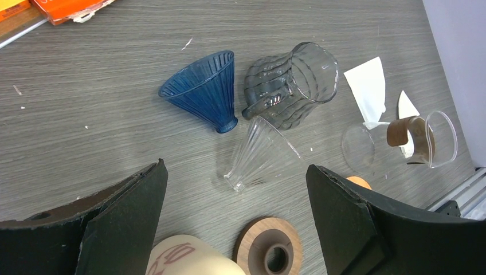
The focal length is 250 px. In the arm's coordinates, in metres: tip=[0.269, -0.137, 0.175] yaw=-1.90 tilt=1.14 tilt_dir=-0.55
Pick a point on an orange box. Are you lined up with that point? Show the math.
Orange box: pixel (61, 11)
Where the gripper would land if it went straight down: (178, 180)
Error right in the picture ~ -0.130 m
Error up in the picture ~ 0.158 m
Picture right, in the arm's axes = (cos(yaw), sin(yaw)) = (cos(-1.90), sin(-1.90)) = (-0.323, -0.946)
Picture up, in the arm's axes = (-sin(yaw), cos(yaw)) = (0.946, -0.323)
Move = error right * picture right + error up * picture up = -0.130 * (-0.323, -0.946) + 0.158 * (0.946, -0.323) = (0.191, 0.072) m
New position = tip + move = (0.269, -0.137) + (0.191, 0.072) = (0.460, -0.065) m
Distance to move = sqrt(0.191**2 + 0.072**2) = 0.204 m
Lined up (within 0.02 m)? 0.204 >= 0.02, so no
